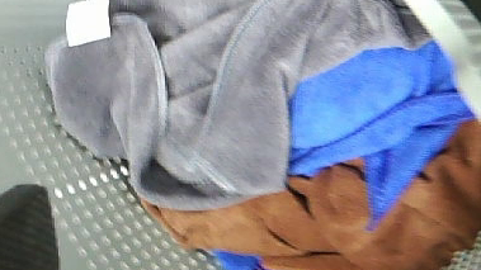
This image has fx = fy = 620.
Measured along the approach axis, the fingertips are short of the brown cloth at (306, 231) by 24 centimeters.
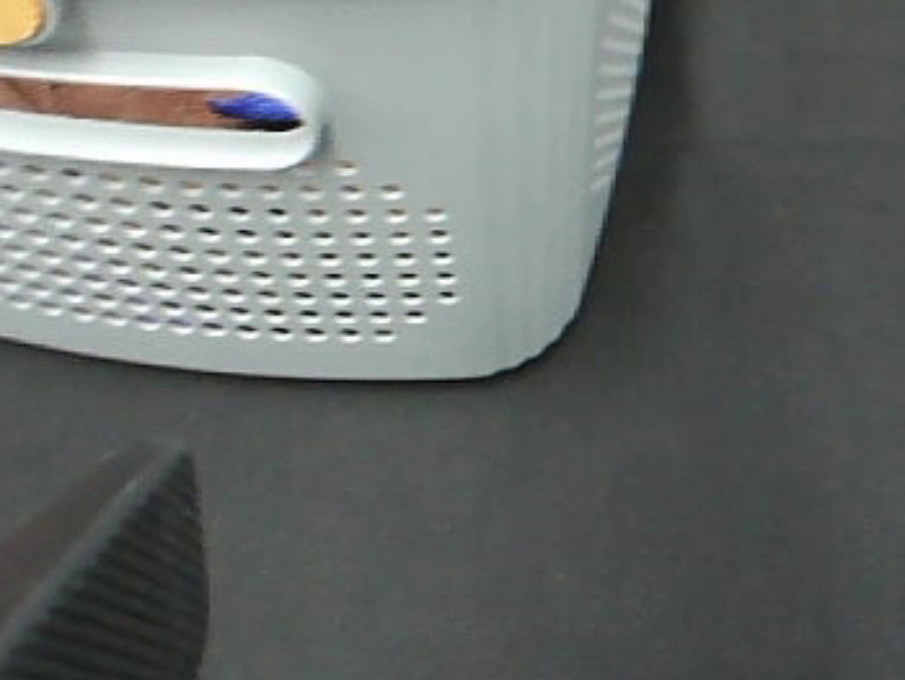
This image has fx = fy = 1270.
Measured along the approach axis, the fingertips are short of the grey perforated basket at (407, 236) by 21 centimeters.
